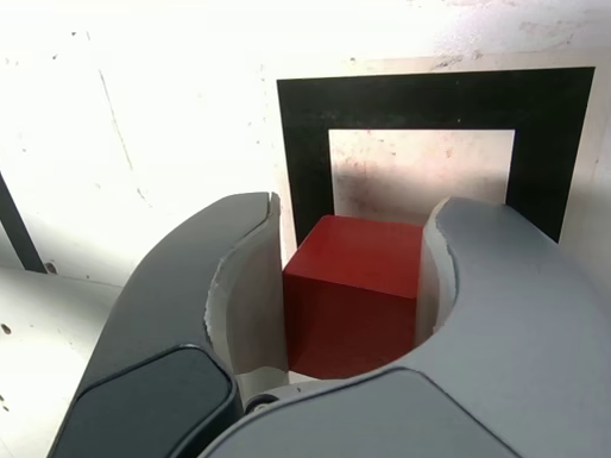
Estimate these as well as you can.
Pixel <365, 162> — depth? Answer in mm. 172 mm.
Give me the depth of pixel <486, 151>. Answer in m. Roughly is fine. 0.16 m.
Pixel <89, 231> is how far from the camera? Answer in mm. 243 mm.
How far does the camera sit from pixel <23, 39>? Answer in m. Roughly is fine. 0.19 m.
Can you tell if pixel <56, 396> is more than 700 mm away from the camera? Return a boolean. False
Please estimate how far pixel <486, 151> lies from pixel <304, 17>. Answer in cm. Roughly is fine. 7 cm.
